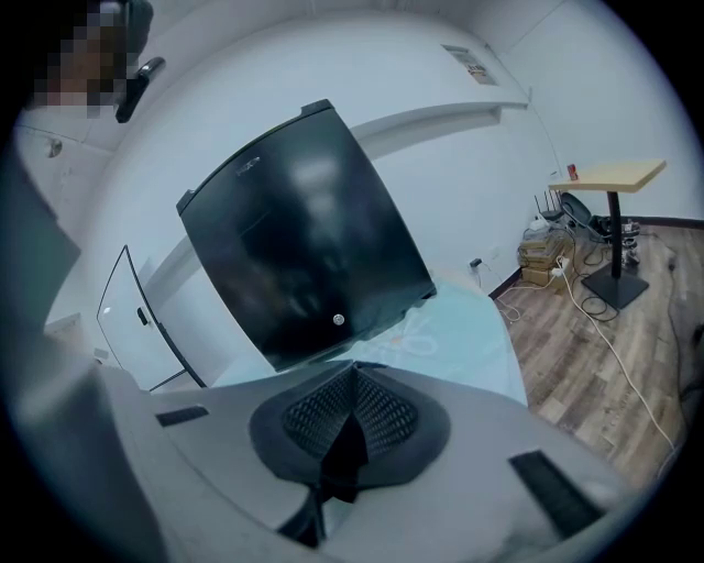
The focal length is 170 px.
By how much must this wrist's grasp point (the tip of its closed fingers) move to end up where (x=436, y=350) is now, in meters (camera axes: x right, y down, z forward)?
(0.128, 0.053, 0.110)

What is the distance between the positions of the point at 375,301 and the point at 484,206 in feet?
4.112

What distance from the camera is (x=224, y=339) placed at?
949 millimetres

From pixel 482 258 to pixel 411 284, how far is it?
1126 millimetres

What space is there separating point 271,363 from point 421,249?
37.88 inches

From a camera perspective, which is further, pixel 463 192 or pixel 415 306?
pixel 463 192

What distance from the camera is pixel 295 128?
23.6cm

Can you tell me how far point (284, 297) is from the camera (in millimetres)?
296

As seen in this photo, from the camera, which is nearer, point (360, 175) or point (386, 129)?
point (360, 175)

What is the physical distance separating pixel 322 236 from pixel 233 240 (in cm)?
17.3

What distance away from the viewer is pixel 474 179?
91.4 cm

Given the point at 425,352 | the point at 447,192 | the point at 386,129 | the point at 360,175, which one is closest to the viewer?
the point at 425,352

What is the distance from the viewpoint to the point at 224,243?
26.9 centimetres

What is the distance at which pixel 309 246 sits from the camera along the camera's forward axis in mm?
282

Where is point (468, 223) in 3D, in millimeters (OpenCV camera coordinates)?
(787, -373, 972)

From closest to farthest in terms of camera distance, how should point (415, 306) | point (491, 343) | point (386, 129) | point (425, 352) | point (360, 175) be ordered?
point (491, 343)
point (425, 352)
point (360, 175)
point (415, 306)
point (386, 129)

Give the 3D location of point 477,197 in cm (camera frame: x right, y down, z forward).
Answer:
(88.4, -57.3, 94.1)

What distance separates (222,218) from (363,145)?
0.922 m

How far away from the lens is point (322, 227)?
277 mm

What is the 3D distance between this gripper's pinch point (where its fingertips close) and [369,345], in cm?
21.0

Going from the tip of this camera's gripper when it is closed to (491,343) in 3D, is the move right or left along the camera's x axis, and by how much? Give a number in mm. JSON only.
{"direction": "right", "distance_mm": 188}

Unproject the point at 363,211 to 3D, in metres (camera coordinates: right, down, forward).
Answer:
(0.018, -0.117, 0.279)

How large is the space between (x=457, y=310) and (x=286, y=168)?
0.391 m

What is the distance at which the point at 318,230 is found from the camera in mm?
277

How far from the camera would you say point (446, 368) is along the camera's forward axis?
181 mm

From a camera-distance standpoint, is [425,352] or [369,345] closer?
[425,352]

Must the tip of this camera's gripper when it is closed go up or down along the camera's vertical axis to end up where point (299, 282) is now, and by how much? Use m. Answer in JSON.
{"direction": "up", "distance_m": 0.046}
